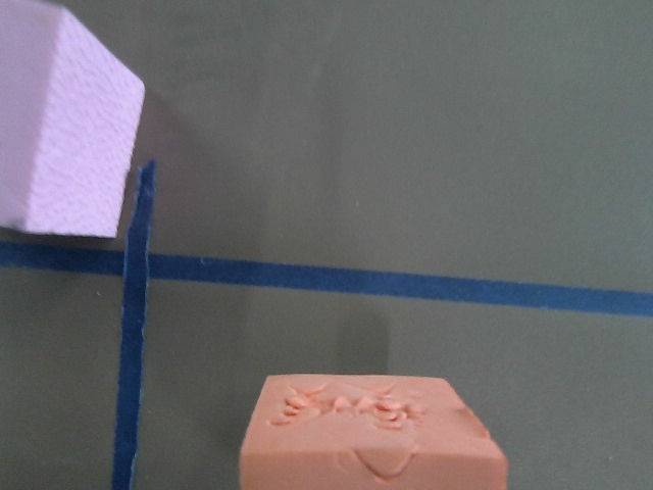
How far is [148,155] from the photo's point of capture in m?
0.19

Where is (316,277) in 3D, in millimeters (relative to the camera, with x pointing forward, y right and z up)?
(192, -4, -12)

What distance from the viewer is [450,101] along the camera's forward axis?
19.3cm

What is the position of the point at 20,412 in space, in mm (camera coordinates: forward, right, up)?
(188, -122, -66)

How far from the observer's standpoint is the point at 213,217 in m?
0.19

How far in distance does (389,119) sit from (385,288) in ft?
0.23

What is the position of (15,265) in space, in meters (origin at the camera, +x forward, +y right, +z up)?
(0.186, -0.123, -0.007)

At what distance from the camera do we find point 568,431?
0.20 metres

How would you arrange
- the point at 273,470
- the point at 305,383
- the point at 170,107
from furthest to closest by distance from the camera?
the point at 170,107 > the point at 305,383 > the point at 273,470

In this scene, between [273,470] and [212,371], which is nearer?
[273,470]

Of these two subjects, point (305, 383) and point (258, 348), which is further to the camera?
point (258, 348)

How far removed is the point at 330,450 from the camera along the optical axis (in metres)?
0.11

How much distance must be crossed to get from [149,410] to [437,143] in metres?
0.16

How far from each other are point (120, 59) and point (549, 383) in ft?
0.71

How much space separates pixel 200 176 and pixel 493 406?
0.15m

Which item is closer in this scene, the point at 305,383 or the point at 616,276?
the point at 305,383

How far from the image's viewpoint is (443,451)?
111mm

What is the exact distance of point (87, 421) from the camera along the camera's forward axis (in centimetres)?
18.9

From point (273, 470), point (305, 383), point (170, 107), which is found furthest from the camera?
point (170, 107)

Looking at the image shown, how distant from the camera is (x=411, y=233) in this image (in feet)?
0.63

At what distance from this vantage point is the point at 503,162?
194mm

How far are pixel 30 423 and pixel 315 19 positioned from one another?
198 millimetres

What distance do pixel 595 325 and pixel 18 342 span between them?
23.4 cm
